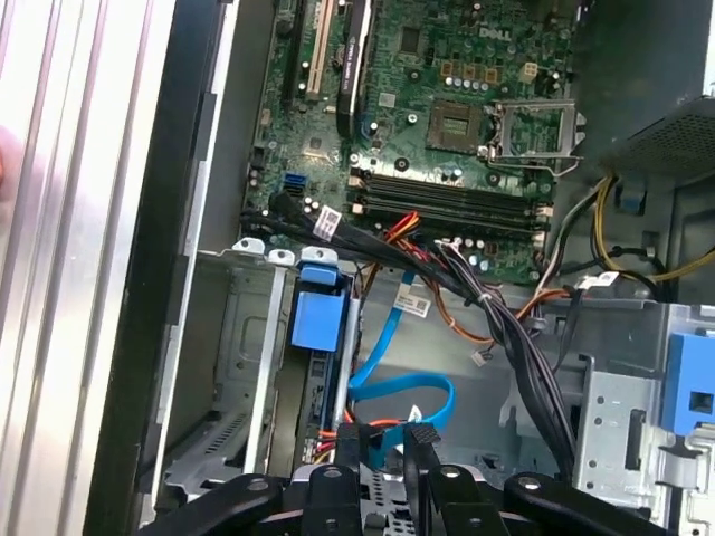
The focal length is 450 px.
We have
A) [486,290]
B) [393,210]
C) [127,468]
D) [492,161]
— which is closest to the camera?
[127,468]

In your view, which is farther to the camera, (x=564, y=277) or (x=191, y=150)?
(x=564, y=277)

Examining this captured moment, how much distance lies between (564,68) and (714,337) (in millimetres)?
257

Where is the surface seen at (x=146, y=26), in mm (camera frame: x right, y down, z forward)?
(-179, -212, 377)

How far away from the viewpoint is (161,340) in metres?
0.196

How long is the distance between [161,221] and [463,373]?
266 mm

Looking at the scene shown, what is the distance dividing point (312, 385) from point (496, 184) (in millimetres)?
233

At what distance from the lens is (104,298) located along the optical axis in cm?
36.7

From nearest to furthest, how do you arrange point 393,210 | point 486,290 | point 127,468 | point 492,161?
point 127,468
point 486,290
point 393,210
point 492,161

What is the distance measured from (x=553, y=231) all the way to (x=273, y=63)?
0.267 metres

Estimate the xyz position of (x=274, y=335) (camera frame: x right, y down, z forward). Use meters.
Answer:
(-0.039, 0.030, 0.213)

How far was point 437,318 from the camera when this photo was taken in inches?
14.45

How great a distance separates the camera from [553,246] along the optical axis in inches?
14.20

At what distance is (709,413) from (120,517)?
0.265 metres

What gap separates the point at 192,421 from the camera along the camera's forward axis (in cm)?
29.3

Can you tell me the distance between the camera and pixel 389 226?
0.347 metres

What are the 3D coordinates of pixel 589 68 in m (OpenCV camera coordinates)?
(0.182, -0.159, 0.341)

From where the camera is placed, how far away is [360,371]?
0.980 feet

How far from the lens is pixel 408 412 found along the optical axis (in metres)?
0.365

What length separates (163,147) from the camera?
0.196 meters

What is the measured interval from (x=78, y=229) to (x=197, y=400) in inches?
7.36

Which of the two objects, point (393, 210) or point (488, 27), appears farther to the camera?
point (488, 27)

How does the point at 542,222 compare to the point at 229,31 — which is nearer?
the point at 229,31
